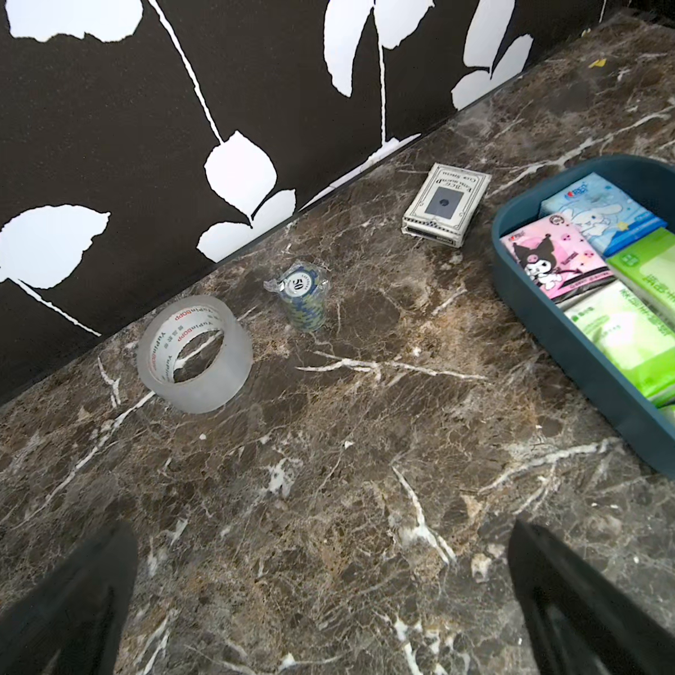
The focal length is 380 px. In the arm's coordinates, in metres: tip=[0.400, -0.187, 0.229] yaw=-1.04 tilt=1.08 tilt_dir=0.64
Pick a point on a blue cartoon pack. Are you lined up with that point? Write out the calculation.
Blue cartoon pack: pixel (614, 221)
Going straight down, the gripper lands at: (385, 582)
Offset right in the picture: about 0.208 m
Offset up in the picture: about 0.224 m
Picture right, in the arm's axes = (cos(yaw), sin(yaw)) = (cos(-1.04), sin(-1.04)) = (0.506, -0.862)
Picture up, in the arm's axes = (-sin(yaw), cos(yaw)) = (0.862, 0.506)
Move = offset right * picture right + offset up * picture up = 0.208 * (0.506, -0.862) + 0.224 * (0.862, 0.506) = (0.298, -0.066) m
Goal = tip + move = (0.400, -0.187) + (0.298, -0.066) = (0.698, -0.253) m
Distance to move = sqrt(0.298^2 + (-0.066)^2) = 0.305 m
Lined up (within 0.02 m)? 0.305 >= 0.02, so no
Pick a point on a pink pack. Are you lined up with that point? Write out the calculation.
Pink pack: pixel (562, 263)
Going straight down, the gripper lands at: (385, 582)
Offset right in the picture: about 0.160 m
Offset up in the picture: about 0.193 m
Picture right, in the arm's axes = (cos(yaw), sin(yaw)) = (cos(-1.04), sin(-1.04)) = (0.506, -0.862)
Picture up, in the arm's axes = (-sin(yaw), cos(yaw)) = (0.862, 0.506)
Move = offset right * picture right + offset up * picture up = 0.160 * (0.506, -0.862) + 0.193 * (0.862, 0.506) = (0.247, -0.040) m
Goal = tip + move = (0.400, -0.187) + (0.247, -0.040) = (0.647, -0.227) m
Distance to move = sqrt(0.247^2 + (-0.040)^2) = 0.250 m
Lined up (within 0.02 m)? 0.250 >= 0.02, so no
